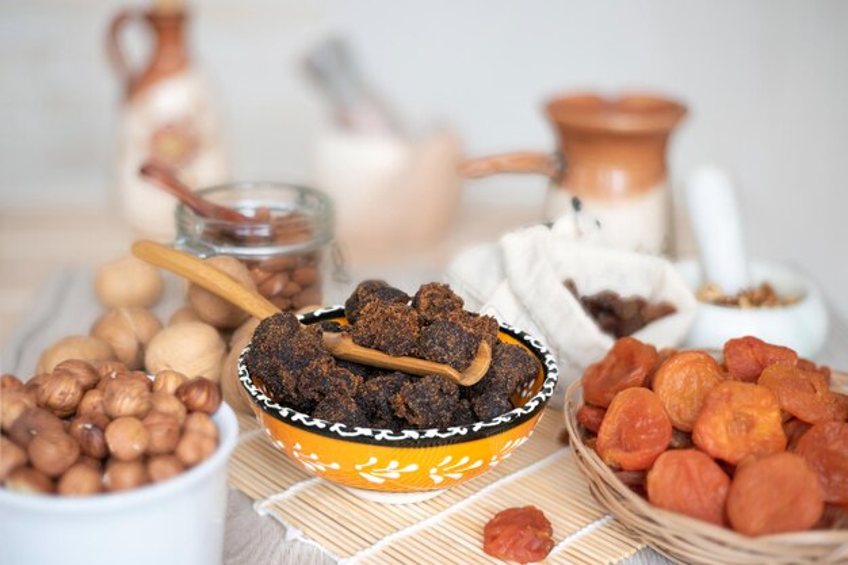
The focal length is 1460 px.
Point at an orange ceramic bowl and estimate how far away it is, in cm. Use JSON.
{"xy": [404, 447], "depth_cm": 56.9}
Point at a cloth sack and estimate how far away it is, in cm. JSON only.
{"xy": [552, 305], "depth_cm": 68.4}
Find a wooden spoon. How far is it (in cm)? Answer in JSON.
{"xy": [268, 309], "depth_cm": 66.9}
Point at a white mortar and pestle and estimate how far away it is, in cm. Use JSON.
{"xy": [743, 277], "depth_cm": 75.6}
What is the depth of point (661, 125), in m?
0.75
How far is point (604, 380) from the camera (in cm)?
62.8
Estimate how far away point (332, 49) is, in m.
0.90
